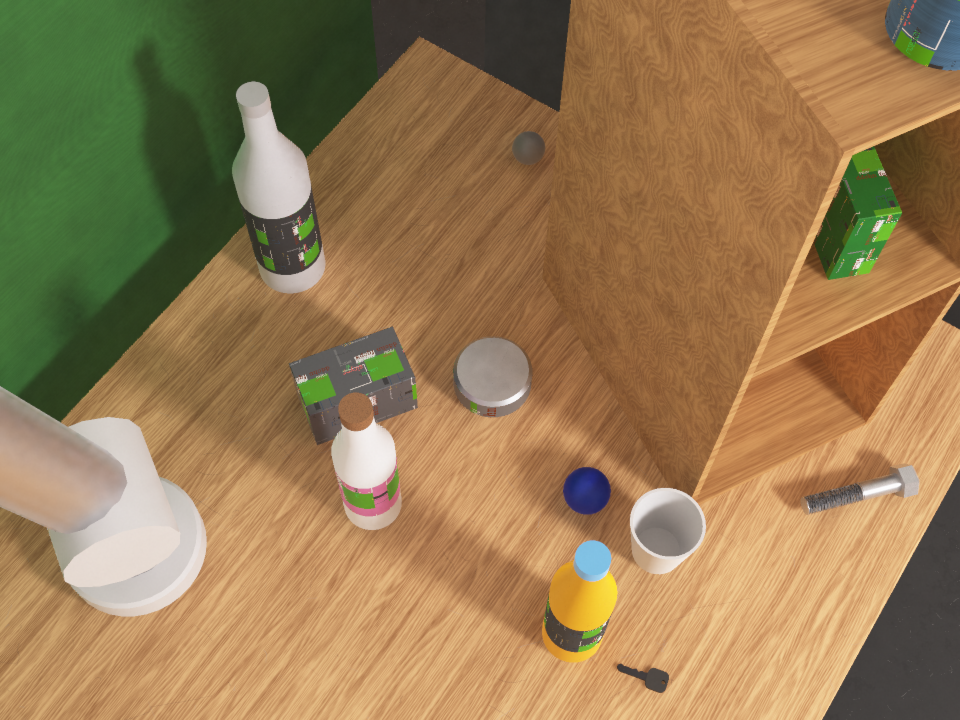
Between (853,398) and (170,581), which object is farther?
(853,398)

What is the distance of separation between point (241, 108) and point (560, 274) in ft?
1.289

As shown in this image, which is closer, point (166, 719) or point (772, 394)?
point (166, 719)

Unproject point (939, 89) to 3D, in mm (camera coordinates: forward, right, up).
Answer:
(772, 285, 168)

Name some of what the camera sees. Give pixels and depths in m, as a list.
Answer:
- bolt (865, 490): 1.281 m
- box (354, 372): 1.281 m

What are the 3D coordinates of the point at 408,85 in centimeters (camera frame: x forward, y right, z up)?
(155.1, -8.9, 34.2)

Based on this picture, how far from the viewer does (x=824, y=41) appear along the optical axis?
2.588 ft

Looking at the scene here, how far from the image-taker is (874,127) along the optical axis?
75.8cm

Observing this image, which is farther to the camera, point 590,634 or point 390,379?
point 390,379

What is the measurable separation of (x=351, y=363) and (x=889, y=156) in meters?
0.559

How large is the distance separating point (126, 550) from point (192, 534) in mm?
127

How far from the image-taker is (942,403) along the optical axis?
135.5 centimetres

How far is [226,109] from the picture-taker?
4.773ft

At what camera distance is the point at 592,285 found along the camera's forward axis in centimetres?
127.4

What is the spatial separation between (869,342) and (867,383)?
0.057 meters

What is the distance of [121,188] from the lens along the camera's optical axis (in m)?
1.358

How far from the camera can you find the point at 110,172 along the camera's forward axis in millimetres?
1325

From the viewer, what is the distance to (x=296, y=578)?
1257 millimetres
